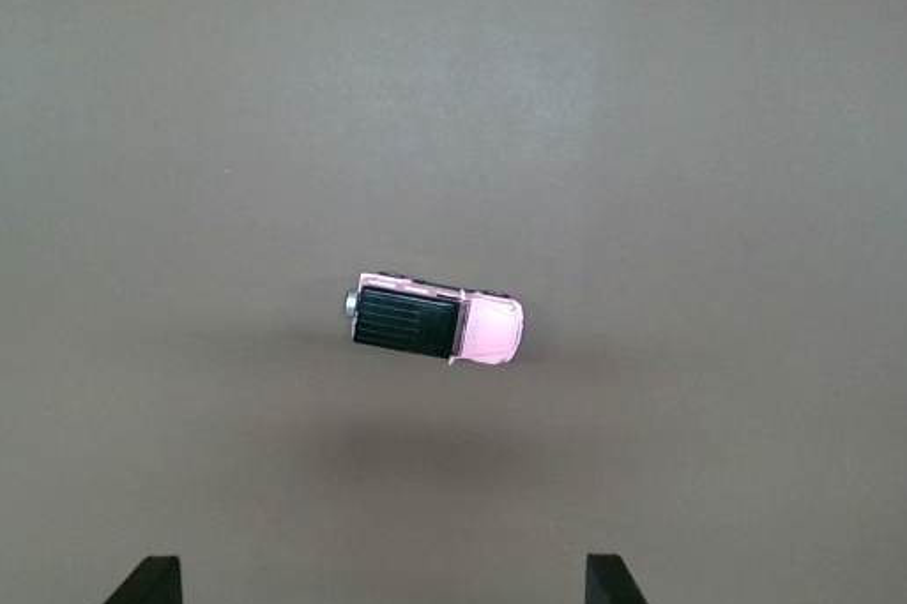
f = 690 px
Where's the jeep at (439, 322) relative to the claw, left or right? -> right
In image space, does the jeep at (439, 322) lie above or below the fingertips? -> above
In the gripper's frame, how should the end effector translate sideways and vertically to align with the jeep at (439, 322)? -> 0.7in right, 1.1in up
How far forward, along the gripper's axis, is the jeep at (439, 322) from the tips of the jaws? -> 12.0in
